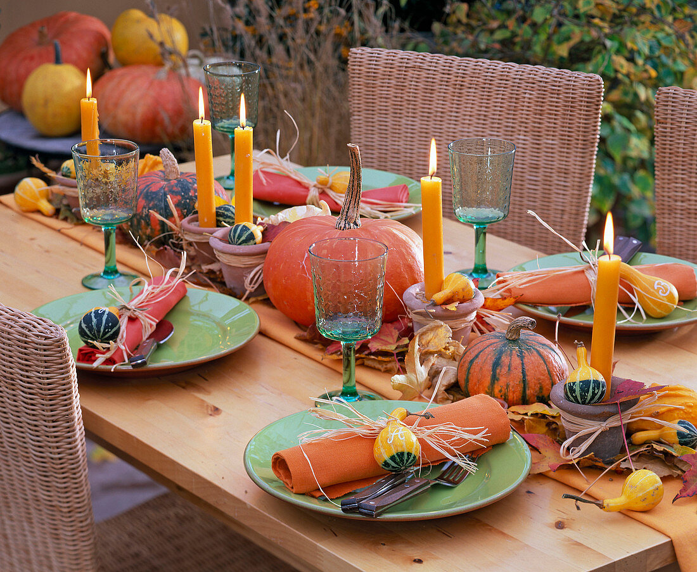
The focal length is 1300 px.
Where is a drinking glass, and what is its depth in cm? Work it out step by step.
Location: (348, 298)
Endpoints: (348, 238), (350, 400)
Span in the image = √((350 − 348)² + (400 − 238)²) = 162 px
True span ≈ 16.3 cm
Depth = focal length × true span ÷ span in the image = 1300 × 16.3 ÷ 162 = 130.8 cm
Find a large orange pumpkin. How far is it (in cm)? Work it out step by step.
Location: (347, 224)
Endpoints: (263, 274), (418, 235)
Span in the image = √((418 − 263)² + (274 − 235)²) = 160 px
True span ≈ 19.1 cm
Depth = focal length × true span ÷ span in the image = 1300 × 19.1 ÷ 160 = 155.2 cm
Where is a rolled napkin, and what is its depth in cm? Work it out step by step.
Location: (361, 462)
Endpoints: (279, 479), (505, 413)
Span in the image = √((505 − 279)² + (479 − 413)²) = 235 px
True span ≈ 21.9 cm
Depth = focal length × true span ÷ span in the image = 1300 × 21.9 ÷ 235 = 121.1 cm
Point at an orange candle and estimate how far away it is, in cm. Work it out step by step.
Location: (606, 307)
Endpoints: (608, 389), (610, 214)
Span in the image = √((610 − 608)² + (389 − 214)²) = 175 px
True span ≈ 16.1 cm
Depth = focal length × true span ÷ span in the image = 1300 × 16.1 ÷ 175 = 119.6 cm
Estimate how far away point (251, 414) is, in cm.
138.4
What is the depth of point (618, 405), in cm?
121.3
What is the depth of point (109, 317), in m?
1.442
